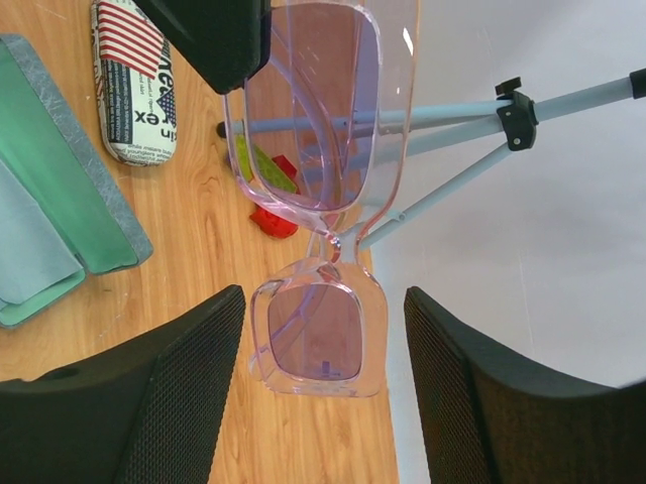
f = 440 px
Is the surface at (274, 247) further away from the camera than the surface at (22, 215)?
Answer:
Yes.
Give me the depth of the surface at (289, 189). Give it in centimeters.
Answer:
The camera is 12.0 cm from the surface at (289, 189).
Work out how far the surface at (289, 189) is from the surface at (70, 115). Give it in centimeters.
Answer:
That's roughly 23.1 cm.
